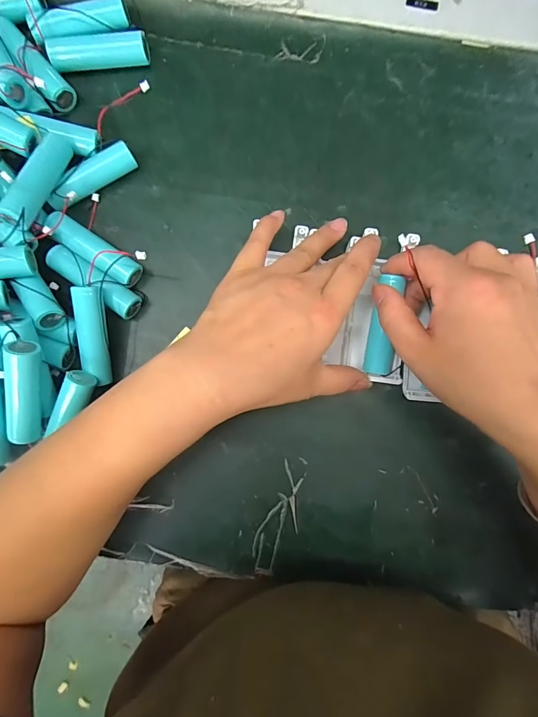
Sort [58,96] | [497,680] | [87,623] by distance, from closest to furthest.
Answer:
[497,680], [58,96], [87,623]

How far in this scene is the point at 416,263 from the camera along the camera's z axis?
199mm

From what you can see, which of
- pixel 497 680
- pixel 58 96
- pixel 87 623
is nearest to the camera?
pixel 497 680

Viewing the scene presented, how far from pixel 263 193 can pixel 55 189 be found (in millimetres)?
138

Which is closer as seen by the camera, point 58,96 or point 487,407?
point 487,407

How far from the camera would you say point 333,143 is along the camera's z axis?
262 mm

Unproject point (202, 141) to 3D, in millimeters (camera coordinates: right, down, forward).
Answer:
(-48, -157, 258)

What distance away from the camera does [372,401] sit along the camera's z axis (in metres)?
0.256

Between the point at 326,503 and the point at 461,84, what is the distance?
12.63 inches

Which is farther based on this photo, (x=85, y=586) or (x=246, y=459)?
(x=85, y=586)

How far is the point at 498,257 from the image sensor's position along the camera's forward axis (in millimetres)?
205

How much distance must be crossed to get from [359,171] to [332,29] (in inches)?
4.02

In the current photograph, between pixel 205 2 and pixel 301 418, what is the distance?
0.302 metres

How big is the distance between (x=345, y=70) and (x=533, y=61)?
139mm

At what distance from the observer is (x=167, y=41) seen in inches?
10.12

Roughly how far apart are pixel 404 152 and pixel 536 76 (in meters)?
0.110

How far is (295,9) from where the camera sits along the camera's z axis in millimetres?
258

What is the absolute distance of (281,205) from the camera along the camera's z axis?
0.258 m

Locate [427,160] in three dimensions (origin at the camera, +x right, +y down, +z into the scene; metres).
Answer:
(0.116, -0.145, 0.260)

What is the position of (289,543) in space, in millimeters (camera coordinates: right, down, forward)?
(14, 131, 252)

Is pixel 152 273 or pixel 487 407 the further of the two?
pixel 152 273

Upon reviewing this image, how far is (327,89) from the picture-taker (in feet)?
0.849

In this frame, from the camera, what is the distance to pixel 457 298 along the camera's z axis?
176mm
